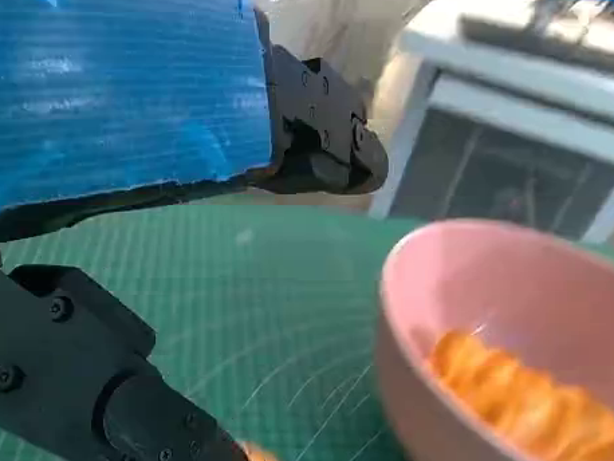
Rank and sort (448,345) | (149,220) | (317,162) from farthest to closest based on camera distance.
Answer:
(149,220), (448,345), (317,162)

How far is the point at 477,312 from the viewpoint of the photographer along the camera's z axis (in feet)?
1.131

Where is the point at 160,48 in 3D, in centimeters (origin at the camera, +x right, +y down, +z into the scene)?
(-1.9, -2.3, 6.7)

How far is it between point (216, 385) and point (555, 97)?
0.945 m

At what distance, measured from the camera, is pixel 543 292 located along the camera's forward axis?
337mm

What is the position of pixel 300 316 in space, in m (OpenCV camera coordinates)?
(-0.005, 0.060, 0.364)

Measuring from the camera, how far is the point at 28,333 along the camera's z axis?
0.238 feet

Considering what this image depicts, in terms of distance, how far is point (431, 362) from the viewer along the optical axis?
296 mm

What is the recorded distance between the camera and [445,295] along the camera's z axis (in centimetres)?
33.7

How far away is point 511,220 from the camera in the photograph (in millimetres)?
1423

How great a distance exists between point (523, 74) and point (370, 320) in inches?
31.67

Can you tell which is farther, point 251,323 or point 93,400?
point 251,323

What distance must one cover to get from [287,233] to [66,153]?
39.0cm

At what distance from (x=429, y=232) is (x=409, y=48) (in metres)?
0.816

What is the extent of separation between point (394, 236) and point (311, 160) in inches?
15.04

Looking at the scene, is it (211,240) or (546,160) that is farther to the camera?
(546,160)

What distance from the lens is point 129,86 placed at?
6.5cm

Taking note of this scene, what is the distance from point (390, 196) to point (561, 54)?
53.4 cm

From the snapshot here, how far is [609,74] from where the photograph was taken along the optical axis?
1.068 m

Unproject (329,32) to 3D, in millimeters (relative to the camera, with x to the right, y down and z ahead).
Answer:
(78, -723, 1958)

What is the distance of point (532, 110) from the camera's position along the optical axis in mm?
1048

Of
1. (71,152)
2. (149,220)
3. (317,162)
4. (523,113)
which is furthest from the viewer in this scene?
(523,113)

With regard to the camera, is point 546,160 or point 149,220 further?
point 546,160
